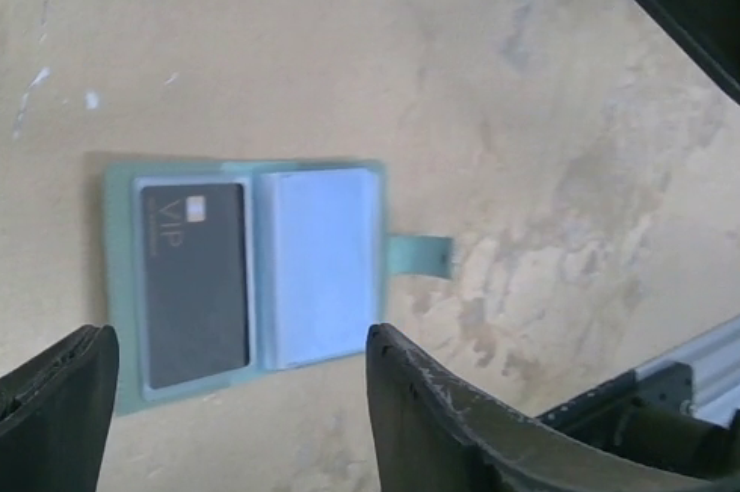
Q: Compute the distance along the gripper's forward axis from the finger tips to the thin credit card at (195, 215).
1. 7.6 cm
2. 3.4 cm
3. 5.1 cm
4. 11.3 cm
A: 4
Q: Operator check: the thin credit card at (195, 215) left or right of TCP?
1. right
2. left
A: 2
